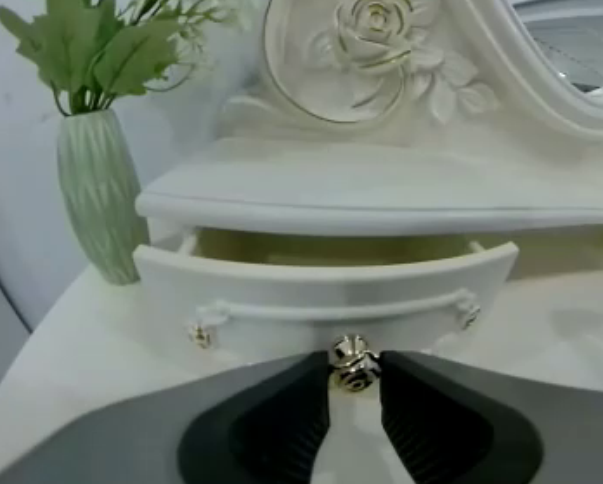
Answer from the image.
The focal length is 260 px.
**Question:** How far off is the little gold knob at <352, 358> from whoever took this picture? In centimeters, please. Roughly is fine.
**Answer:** about 10 centimetres

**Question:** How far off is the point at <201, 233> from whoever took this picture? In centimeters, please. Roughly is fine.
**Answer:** about 13 centimetres

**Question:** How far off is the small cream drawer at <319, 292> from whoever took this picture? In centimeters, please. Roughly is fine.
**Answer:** about 10 centimetres

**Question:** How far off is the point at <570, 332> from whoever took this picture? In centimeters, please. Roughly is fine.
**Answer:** about 14 centimetres

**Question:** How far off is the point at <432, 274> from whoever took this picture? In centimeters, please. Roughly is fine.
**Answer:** about 10 centimetres

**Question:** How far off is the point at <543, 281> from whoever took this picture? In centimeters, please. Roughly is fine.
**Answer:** about 19 centimetres

